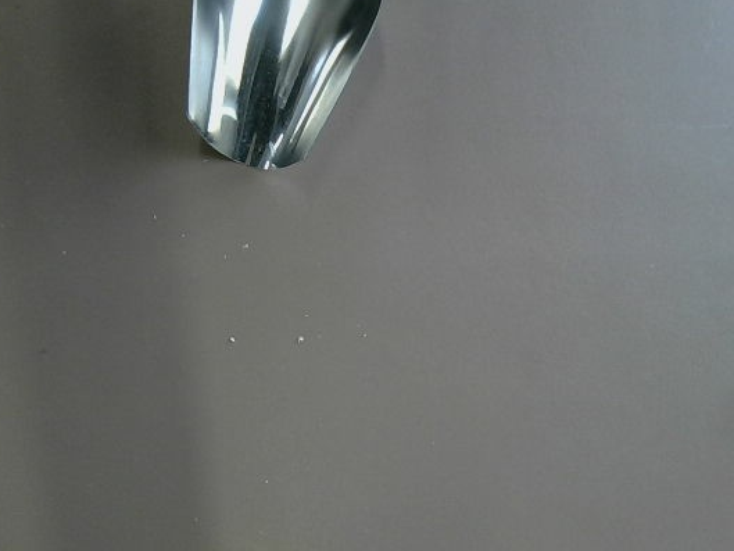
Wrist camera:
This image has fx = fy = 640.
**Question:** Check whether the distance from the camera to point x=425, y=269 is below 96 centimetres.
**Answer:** yep

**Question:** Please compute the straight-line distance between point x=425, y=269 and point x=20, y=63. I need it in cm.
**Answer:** 25.7 centimetres

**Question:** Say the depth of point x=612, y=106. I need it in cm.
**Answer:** 38.9 centimetres

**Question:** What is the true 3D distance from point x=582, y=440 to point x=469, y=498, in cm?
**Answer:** 7.9 centimetres

